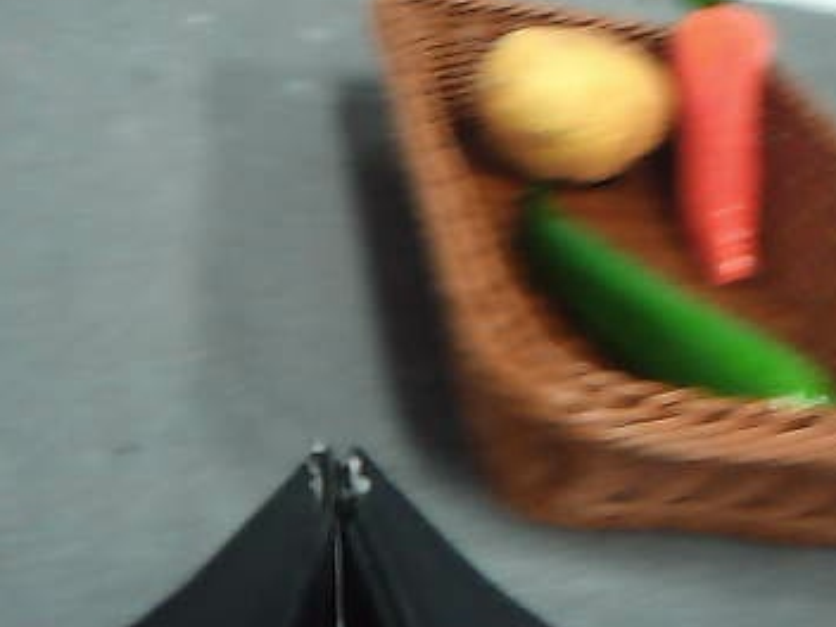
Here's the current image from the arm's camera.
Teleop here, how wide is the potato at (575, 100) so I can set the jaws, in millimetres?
84 mm
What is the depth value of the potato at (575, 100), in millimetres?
418 mm
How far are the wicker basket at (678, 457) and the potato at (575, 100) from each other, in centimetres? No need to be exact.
20 cm
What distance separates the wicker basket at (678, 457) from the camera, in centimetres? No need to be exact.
25 cm
